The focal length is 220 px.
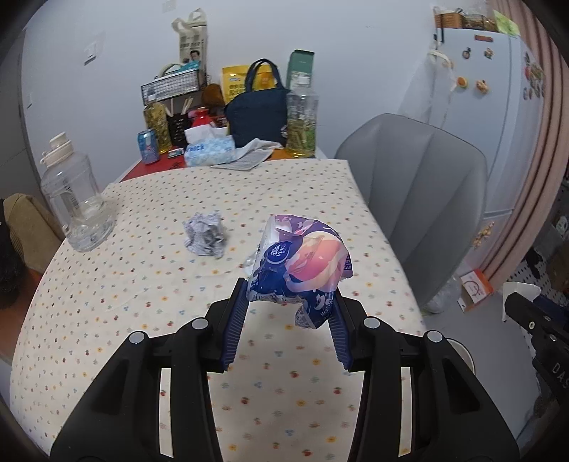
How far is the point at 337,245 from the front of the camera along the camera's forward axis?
11.4 centimetres

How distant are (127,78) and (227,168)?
0.814 meters

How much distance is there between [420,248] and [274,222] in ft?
1.809

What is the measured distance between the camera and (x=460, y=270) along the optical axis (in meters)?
0.937

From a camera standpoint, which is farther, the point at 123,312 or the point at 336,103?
the point at 336,103

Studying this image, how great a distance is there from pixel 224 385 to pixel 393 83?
1247 millimetres

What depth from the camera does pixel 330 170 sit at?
532mm

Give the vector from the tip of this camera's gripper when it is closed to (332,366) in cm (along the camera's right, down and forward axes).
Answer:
(4.9, 10.6, 5.5)

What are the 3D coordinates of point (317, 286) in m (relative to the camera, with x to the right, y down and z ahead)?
(0.015, 0.027, 0.097)

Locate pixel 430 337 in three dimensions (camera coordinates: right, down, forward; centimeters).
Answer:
(5.6, 4.2, 6.3)

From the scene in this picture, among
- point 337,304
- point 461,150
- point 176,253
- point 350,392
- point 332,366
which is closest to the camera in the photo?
point 337,304

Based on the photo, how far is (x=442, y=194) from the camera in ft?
1.489

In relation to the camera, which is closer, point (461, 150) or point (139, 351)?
point (139, 351)

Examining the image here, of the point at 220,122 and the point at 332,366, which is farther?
the point at 220,122

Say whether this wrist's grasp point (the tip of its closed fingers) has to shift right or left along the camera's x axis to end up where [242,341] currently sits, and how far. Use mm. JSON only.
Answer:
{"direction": "left", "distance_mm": 44}

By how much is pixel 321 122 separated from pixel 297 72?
0.287 m

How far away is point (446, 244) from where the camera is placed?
42.6 centimetres

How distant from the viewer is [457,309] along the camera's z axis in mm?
923

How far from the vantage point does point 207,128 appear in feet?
1.712

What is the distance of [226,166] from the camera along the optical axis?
1.744 feet

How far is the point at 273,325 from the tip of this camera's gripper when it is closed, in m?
0.120

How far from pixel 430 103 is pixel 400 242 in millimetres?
858

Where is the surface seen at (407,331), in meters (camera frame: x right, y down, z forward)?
(0.145, 0.123, 0.207)

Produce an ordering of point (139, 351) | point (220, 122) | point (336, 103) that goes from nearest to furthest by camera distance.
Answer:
point (139, 351) → point (220, 122) → point (336, 103)

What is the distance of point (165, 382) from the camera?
16.0 centimetres

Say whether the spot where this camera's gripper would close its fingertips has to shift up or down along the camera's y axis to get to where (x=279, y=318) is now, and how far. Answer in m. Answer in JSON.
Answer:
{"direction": "down", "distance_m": 0.067}

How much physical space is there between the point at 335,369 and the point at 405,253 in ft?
1.659
